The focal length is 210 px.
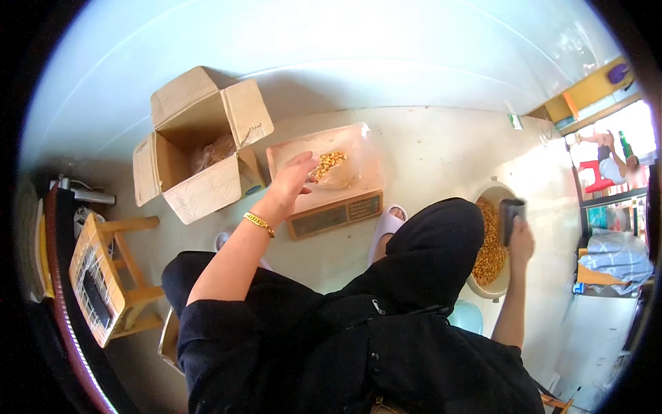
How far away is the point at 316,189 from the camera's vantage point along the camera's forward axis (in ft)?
2.069

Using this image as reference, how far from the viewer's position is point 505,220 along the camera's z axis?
1.355 feet

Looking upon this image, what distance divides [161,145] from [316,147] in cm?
47.9

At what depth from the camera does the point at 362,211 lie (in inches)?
28.07

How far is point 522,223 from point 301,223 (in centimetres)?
63.3

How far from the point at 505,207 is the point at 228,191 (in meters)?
0.659

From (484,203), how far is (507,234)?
22.0cm

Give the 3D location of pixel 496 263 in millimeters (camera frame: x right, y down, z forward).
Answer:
(539, 173, 564)

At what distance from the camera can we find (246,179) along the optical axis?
56.3cm

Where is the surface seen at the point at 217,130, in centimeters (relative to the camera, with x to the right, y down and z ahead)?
(-33.5, -22.9, 49.7)

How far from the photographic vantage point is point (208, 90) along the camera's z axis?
0.400 m

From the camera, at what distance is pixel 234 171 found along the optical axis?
410 mm

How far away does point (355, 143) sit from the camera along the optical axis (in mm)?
640

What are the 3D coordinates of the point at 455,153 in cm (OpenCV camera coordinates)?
(53.4, -27.1, 83.9)

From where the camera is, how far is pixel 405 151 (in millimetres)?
812

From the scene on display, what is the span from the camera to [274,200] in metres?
0.295

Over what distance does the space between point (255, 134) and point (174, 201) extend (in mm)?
246

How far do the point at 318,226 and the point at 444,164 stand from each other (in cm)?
59.3
